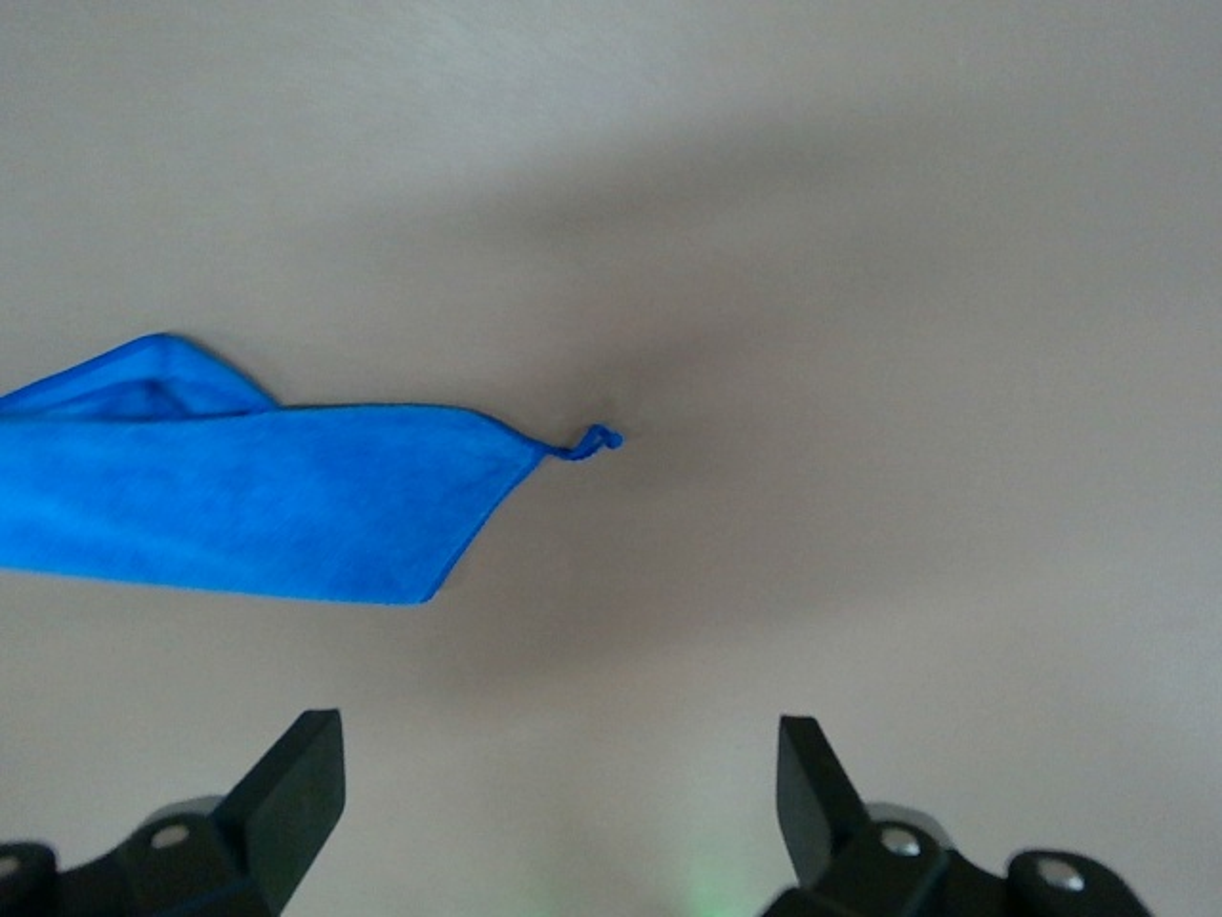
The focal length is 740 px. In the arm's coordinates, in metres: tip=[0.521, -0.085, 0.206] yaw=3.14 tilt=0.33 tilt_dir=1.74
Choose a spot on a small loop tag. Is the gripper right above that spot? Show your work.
Small loop tag: at (594, 442)
Where the gripper would land: (563, 399)
Error right in the image ≈ 0.015 m
Error up in the image ≈ -0.022 m
Image right, in the arm's axes = (cos(yaw), sin(yaw)) = (cos(3.14), sin(3.14)) = (-1.000, 0.002)
Image up, in the arm's axes = (-sin(yaw), cos(yaw)) = (-0.002, -1.000)
Move = error right * image right + error up * image up = 0.015 * (-1.000, 0.002) + (-0.022) * (-0.002, -1.000) = (-0.015, 0.022) m
Target = tip + move = (0.521, -0.085) + (-0.015, 0.022) = (0.506, -0.063) m
Length of the move = sqrt((-0.015)^2 + 0.022^2) = 0.027 m
Lined up (within 0.02 m)? 0.027 >= 0.02, so no
